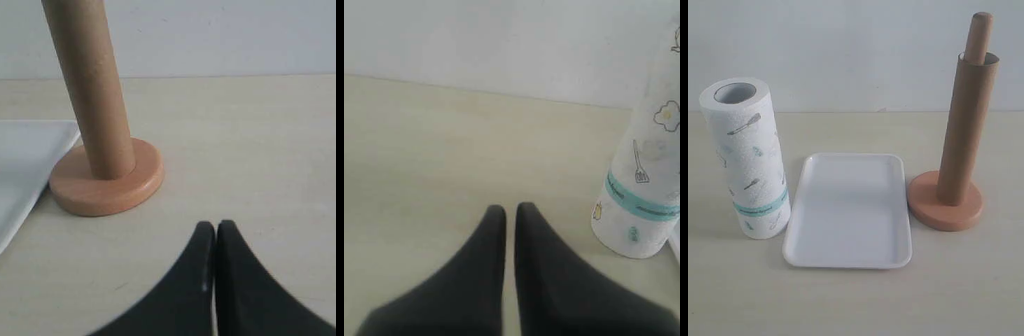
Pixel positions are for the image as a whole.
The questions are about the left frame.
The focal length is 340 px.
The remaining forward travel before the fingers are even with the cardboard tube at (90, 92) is 23 cm.
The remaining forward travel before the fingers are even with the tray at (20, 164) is 31 cm.
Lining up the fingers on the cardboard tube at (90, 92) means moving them 12 cm to the left and 1 cm up.
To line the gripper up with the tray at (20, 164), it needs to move 25 cm to the left.
